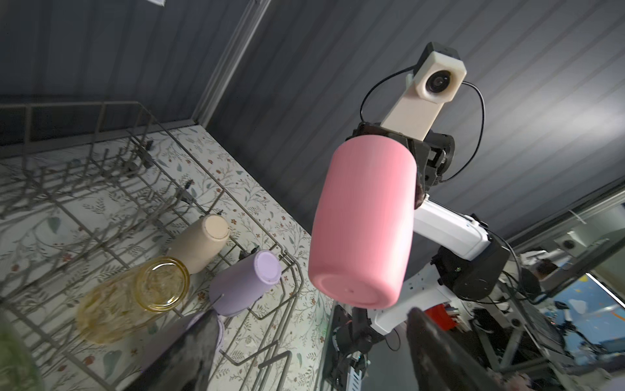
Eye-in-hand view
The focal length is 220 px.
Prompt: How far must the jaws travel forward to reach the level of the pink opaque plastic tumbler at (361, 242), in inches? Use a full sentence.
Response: Moving straight along its axis, the tool tip reaches the level of the pink opaque plastic tumbler at (361, 242) after 1.7 in.

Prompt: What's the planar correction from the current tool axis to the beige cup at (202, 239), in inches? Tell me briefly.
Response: It's 7.2 in left and 5.6 in down.

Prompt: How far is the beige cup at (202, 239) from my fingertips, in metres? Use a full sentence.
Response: Distance from the claw tips to the beige cup at (202, 239) is estimated at 0.335 m.

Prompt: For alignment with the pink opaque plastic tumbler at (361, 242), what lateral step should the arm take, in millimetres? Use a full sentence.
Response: To line the gripper up with the pink opaque plastic tumbler at (361, 242), it needs to move 30 mm right.

